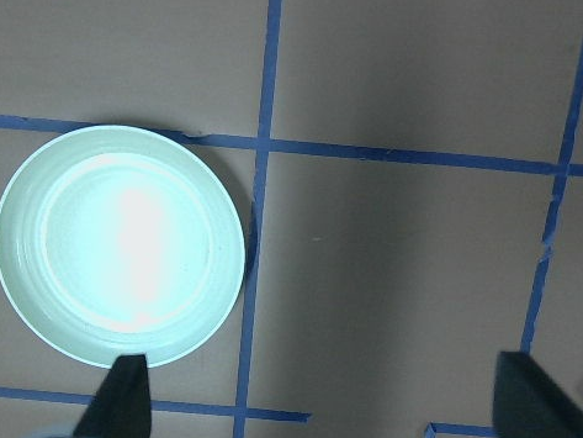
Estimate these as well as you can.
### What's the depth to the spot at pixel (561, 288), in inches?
19.0

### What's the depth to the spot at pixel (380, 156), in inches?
18.0

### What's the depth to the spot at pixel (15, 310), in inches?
19.0

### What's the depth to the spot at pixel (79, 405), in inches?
19.7

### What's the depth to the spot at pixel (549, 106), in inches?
17.8

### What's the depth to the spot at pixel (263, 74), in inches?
17.5

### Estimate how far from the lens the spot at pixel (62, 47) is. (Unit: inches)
17.2

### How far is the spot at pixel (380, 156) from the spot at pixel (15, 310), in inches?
13.0

